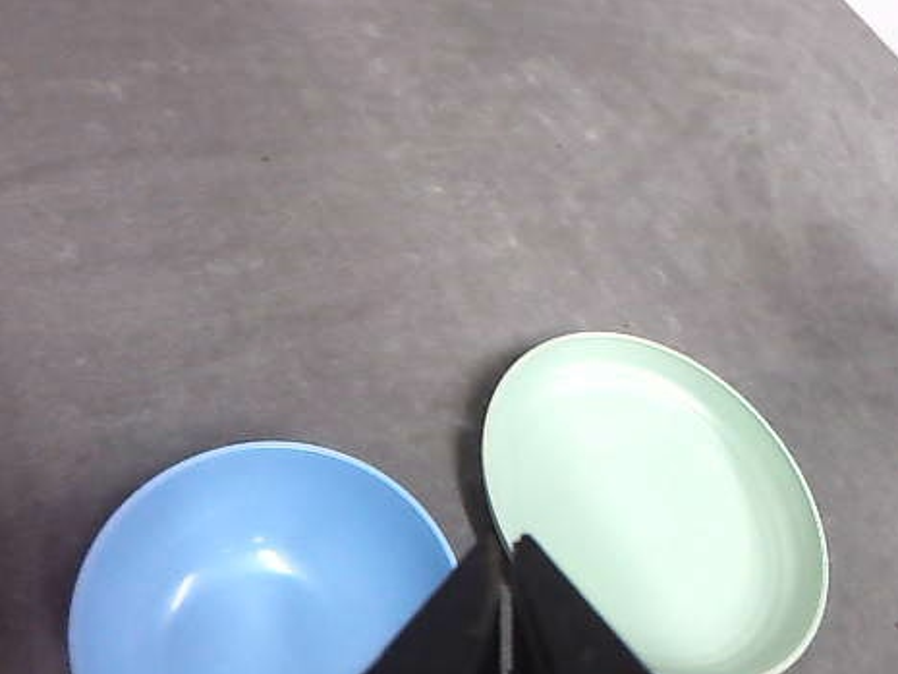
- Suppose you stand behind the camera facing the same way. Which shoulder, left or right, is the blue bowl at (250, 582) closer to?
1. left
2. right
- 1
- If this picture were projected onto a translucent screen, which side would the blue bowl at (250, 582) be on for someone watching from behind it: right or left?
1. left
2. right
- 2
